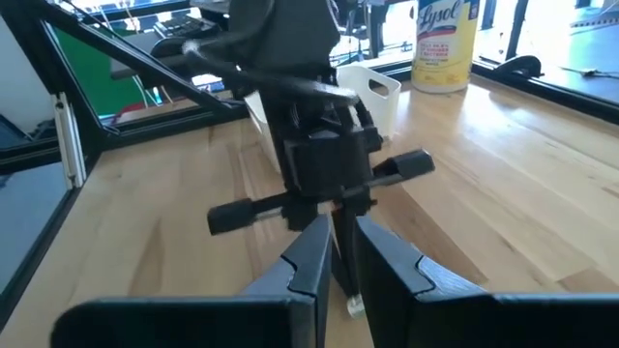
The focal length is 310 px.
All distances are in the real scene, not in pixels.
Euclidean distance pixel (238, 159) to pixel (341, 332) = 12.0 inches
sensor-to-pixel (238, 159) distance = 18.5 inches
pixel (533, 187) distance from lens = 13.4 inches
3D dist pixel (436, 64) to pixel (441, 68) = 0.4 inches
